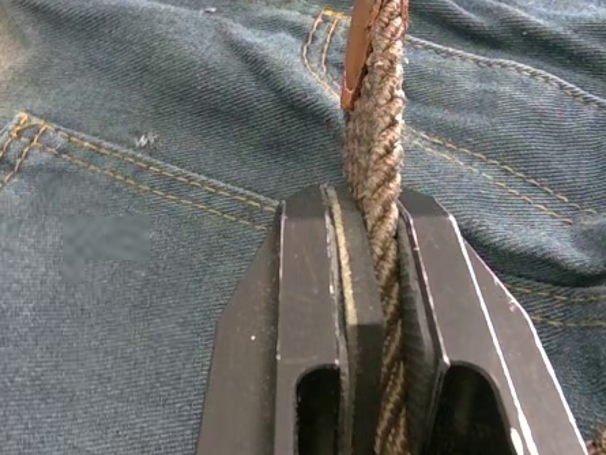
[INFO] the spot at (218, 4) z distance from camera (cm): 18.1
[INFO] Euclidean the spot at (467, 113)–the spot at (78, 345) (cm): 12.2
[INFO] estimated depth of the spot at (330, 316) (cm): 6.1
[INFO] the spot at (467, 113) camera range (cm): 14.7
